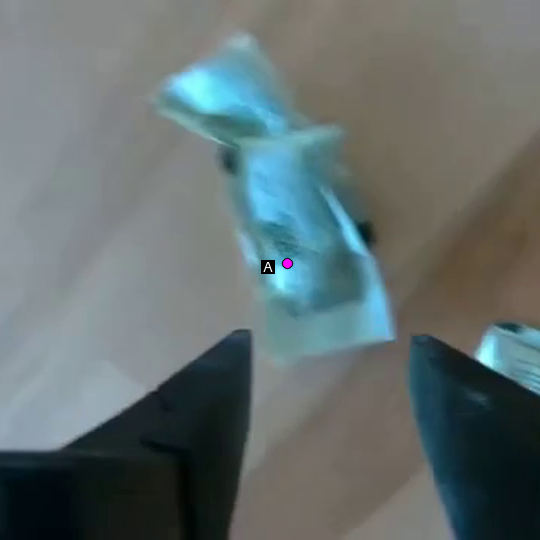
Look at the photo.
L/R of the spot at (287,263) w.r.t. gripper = left
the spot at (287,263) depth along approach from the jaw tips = 1 inch
